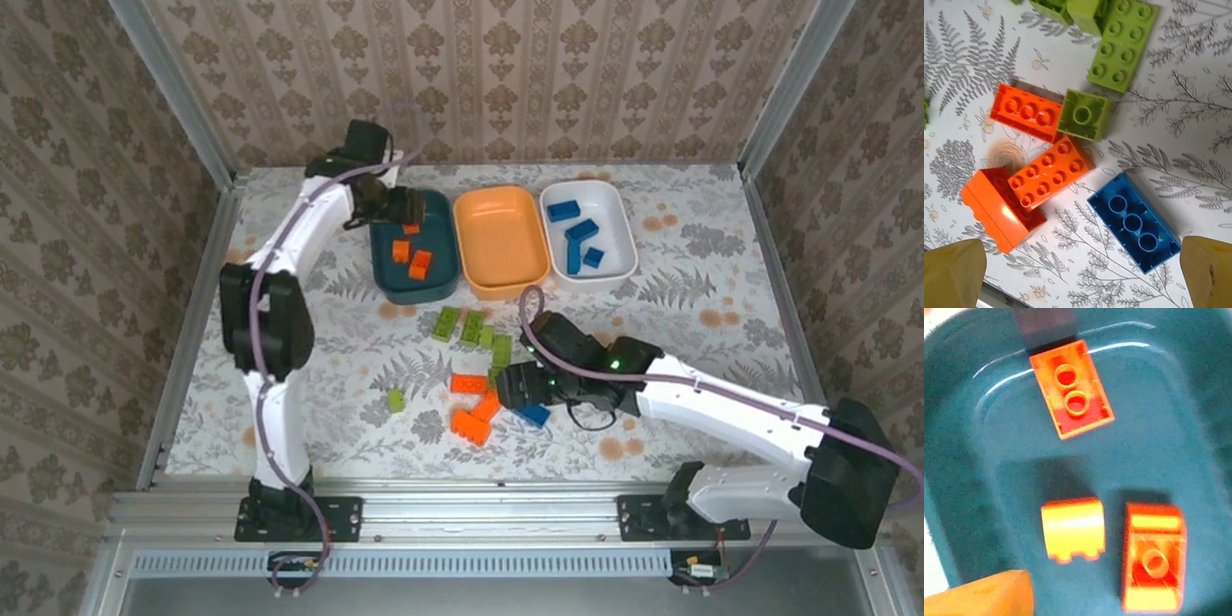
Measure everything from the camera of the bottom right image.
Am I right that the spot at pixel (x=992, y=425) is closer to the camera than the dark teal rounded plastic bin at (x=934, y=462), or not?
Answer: No
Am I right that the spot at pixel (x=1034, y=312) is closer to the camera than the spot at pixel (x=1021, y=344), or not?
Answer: Yes
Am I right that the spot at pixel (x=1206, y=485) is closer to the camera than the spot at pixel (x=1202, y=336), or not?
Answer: No
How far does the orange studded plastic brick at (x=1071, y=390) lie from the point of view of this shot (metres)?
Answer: 0.21 meters
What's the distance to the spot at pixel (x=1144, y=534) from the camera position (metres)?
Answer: 0.20 meters
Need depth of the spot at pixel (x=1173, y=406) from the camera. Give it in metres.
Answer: 0.22 meters
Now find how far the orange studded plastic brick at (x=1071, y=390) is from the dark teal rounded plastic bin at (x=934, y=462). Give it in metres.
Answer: 0.08 meters
